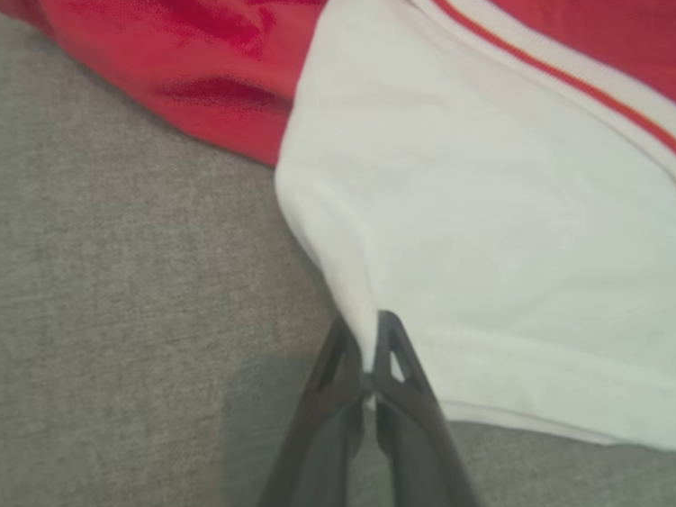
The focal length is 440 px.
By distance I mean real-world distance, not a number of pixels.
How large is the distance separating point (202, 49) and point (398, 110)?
52 mm

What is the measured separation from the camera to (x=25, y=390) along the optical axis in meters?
0.101

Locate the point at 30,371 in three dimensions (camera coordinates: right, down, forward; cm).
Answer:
(-6.7, 2.6, 10.2)

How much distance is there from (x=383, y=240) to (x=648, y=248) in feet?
0.245

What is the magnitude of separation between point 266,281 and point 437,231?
4.5 cm

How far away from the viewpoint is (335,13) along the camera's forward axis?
126 millimetres

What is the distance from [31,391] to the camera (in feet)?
0.331

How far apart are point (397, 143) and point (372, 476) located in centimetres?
8.2

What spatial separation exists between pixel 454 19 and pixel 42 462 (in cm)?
15.2

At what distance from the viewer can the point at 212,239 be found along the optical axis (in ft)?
0.382

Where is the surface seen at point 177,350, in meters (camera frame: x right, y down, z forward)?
(-0.037, 0.023, 0.107)

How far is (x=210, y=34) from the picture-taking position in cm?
11.9

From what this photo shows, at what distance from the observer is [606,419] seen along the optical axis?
110 millimetres

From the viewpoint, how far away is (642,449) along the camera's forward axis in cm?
11.4

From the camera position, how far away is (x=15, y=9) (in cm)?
11.3

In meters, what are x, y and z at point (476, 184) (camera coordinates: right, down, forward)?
(0.037, -0.018, 0.117)

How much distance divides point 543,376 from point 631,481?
39 millimetres

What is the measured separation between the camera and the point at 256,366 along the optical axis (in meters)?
0.107
